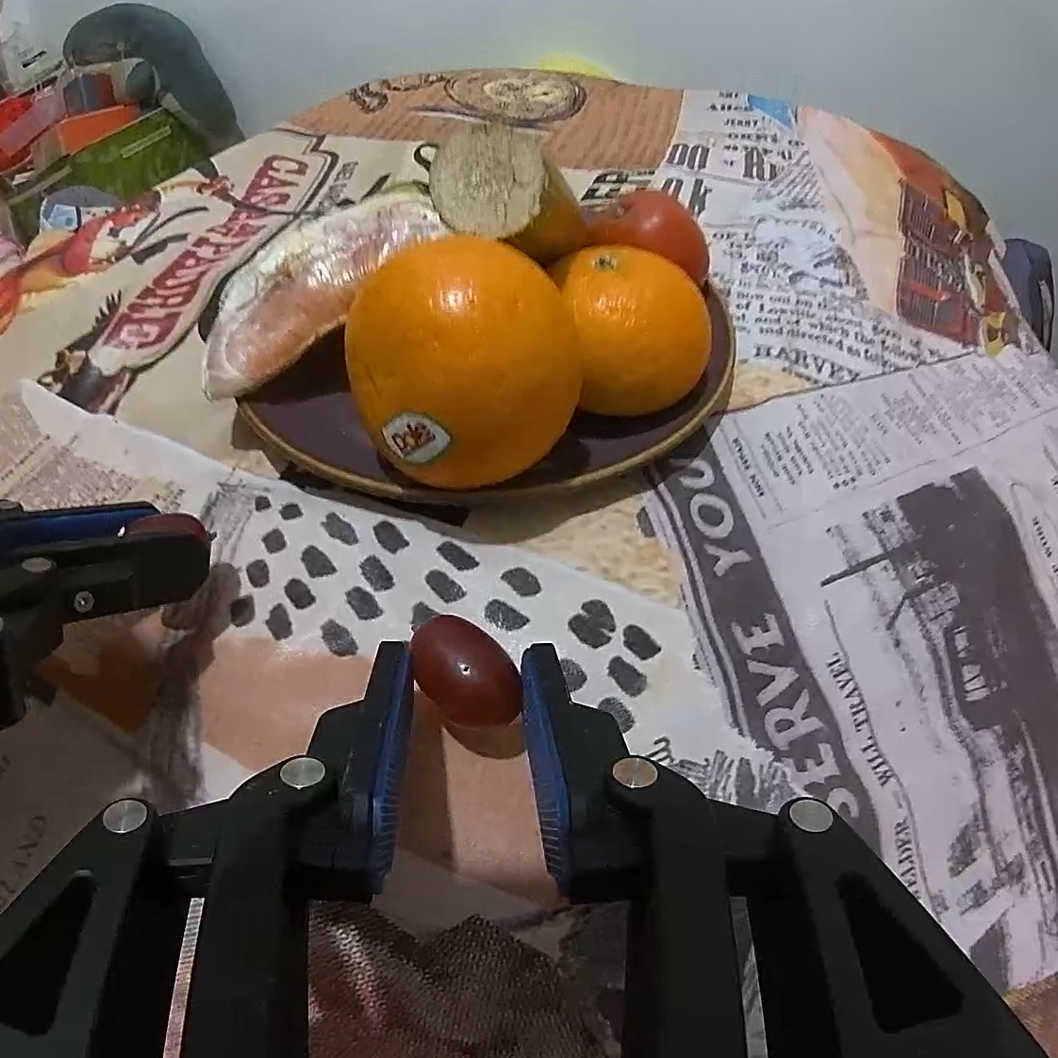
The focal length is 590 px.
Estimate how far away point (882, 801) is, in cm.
10.7
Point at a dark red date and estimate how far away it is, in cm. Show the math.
Position in the image: (464, 669)
Edge pixels: (425, 624), (506, 724)
Size in pixels = sqrt((506 - 425)^2 + (724 - 624)^2) = 129 px
True size ≈ 2.8 cm
Depth = focal length * true size / size in pixels = 590 * 2.8 / 129 = 12.8 cm
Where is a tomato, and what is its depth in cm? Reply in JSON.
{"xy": [642, 218], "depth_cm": 18.8}
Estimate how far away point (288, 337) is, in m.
0.183
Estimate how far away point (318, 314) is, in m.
0.183
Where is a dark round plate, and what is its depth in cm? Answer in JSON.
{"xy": [306, 414], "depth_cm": 18.9}
